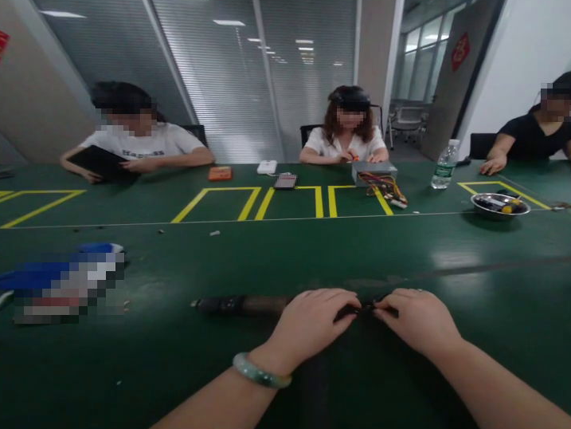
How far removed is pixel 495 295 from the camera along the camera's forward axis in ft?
1.186

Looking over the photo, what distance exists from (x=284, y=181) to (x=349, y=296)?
0.713 metres

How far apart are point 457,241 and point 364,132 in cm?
95.5

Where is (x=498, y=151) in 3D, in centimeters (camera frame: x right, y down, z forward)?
(104.9, -42.5, 100.1)

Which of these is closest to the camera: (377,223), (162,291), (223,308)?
(223,308)

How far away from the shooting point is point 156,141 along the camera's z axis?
1426 mm

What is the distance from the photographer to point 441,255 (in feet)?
1.617

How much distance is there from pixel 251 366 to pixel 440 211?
2.242ft

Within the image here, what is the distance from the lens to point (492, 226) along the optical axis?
0.579 m

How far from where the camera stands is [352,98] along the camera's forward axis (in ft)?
3.528

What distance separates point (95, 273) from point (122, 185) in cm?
71.3

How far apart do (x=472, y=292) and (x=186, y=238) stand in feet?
2.138

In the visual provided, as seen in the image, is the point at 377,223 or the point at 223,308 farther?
the point at 377,223

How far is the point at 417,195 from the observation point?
803mm

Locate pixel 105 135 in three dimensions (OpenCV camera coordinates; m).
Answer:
(-0.805, -0.494, 1.432)

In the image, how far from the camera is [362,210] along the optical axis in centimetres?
72.6

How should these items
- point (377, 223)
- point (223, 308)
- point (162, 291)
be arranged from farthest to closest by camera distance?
point (377, 223), point (162, 291), point (223, 308)

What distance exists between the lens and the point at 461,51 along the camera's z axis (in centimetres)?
216.5

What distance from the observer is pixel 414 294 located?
0.330 meters

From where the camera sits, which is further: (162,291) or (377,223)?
(377,223)

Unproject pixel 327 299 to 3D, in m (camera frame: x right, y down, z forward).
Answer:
(0.062, 0.166, 0.358)

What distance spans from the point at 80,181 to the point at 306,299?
3.829 feet
